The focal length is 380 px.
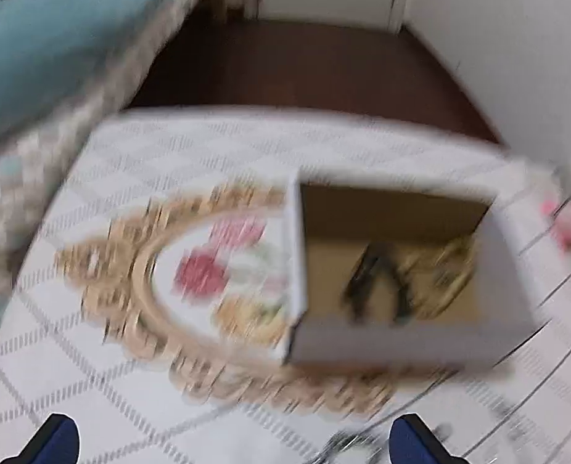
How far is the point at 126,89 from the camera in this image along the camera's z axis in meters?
0.568

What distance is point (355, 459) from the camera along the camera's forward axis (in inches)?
8.37

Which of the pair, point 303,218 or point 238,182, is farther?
point 238,182

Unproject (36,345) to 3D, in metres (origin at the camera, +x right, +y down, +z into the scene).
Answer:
(-0.195, 0.083, 0.240)

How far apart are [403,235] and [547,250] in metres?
0.202

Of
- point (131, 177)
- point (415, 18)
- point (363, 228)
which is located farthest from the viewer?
point (415, 18)

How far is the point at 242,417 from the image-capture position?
8.87 inches

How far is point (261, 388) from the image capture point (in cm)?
24.0

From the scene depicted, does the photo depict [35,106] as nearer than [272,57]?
Yes

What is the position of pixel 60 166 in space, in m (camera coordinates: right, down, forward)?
(-0.272, -0.094, 0.406)

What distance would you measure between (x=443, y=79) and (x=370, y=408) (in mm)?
1801

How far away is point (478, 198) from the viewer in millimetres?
288

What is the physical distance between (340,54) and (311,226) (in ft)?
5.478

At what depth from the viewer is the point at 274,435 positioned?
0.219 metres

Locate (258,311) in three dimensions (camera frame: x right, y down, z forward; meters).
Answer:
(-0.020, 0.060, 0.279)

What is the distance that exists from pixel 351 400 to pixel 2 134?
476 millimetres

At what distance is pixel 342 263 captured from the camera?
31.3 cm

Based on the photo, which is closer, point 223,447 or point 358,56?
point 223,447

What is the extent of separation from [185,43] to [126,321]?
1820 millimetres

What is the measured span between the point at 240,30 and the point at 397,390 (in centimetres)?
204.6

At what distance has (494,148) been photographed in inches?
49.26

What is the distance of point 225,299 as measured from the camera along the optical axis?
0.932 feet

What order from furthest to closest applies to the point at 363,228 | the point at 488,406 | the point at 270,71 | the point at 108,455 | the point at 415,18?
the point at 415,18 → the point at 270,71 → the point at 363,228 → the point at 488,406 → the point at 108,455
